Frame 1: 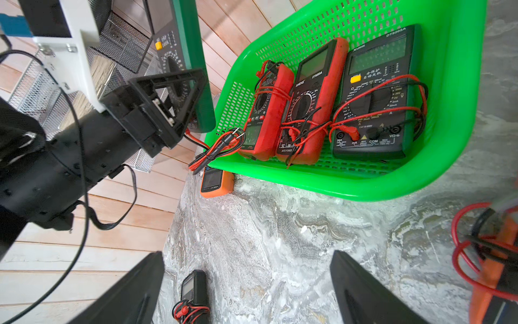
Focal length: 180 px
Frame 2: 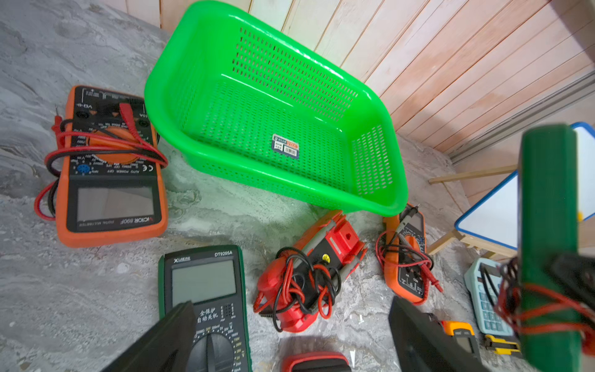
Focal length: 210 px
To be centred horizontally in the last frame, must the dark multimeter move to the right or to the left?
right
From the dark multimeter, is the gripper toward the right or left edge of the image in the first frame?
left
